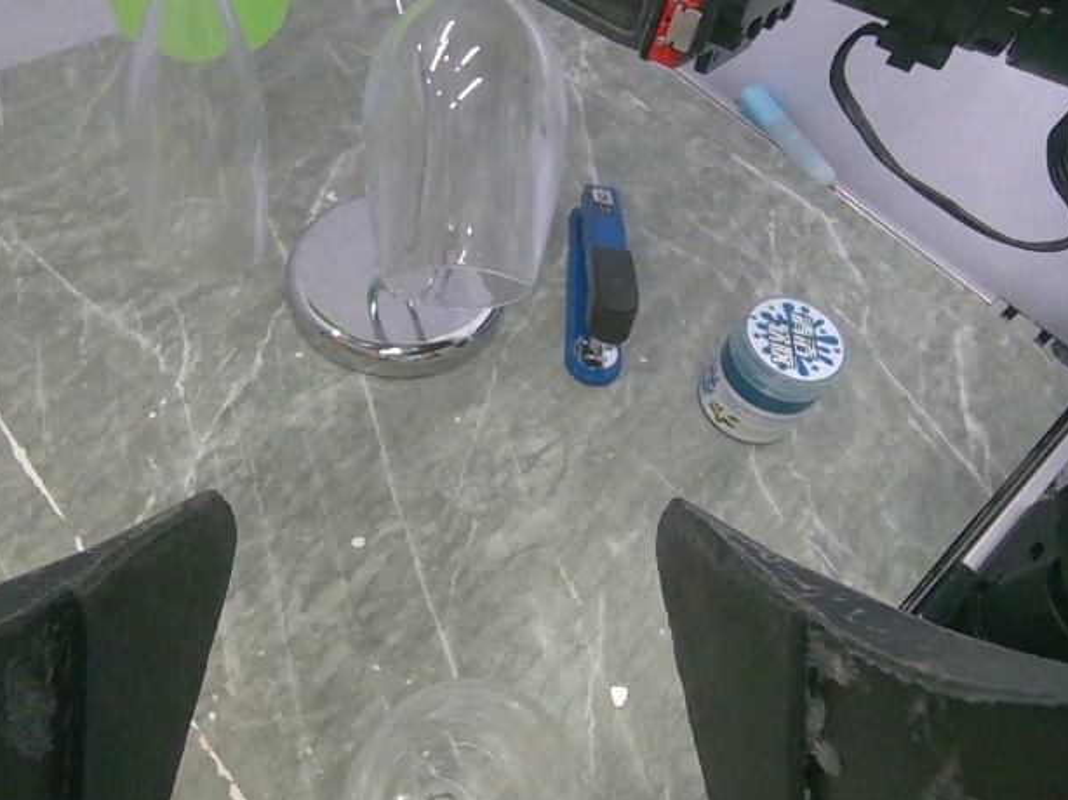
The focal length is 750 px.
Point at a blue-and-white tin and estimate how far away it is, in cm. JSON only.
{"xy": [781, 357], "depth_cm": 42.4}
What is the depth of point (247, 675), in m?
0.372
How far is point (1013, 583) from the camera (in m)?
0.392
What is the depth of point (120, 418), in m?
0.436
